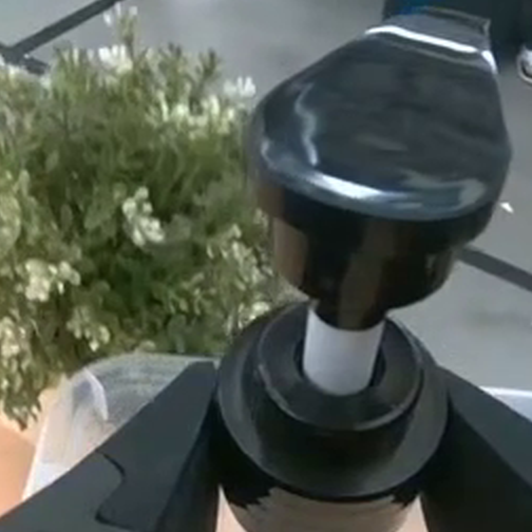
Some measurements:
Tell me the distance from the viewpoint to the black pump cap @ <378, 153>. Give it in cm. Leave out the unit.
6.5
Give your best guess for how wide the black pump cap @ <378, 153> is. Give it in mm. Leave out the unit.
27
